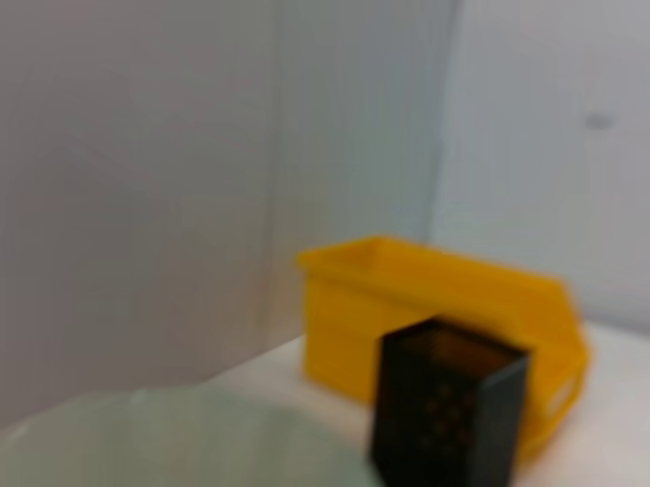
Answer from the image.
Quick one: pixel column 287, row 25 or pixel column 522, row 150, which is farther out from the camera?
Pixel column 522, row 150
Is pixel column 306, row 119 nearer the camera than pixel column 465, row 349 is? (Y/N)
N
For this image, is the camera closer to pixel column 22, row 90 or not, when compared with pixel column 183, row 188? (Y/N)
Y
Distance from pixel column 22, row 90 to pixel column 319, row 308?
0.272 meters
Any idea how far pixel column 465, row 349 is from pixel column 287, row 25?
0.311 meters
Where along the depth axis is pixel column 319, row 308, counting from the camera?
0.513 meters
